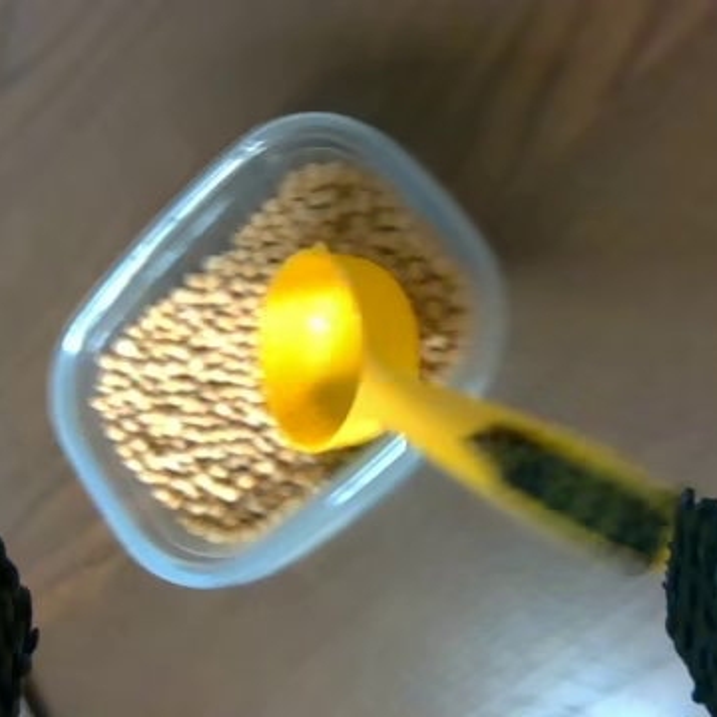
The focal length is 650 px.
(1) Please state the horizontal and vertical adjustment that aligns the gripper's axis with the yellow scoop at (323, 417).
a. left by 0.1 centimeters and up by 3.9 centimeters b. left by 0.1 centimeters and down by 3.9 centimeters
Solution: b. left by 0.1 centimeters and down by 3.9 centimeters
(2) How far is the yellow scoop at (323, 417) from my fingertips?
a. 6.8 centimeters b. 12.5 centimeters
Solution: b. 12.5 centimeters
